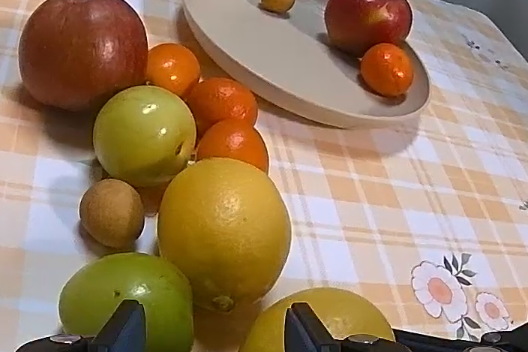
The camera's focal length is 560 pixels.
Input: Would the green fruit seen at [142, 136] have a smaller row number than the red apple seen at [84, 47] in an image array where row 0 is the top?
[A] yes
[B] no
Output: B
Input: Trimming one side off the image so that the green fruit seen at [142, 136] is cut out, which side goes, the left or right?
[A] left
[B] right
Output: A
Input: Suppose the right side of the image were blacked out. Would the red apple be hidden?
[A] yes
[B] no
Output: B
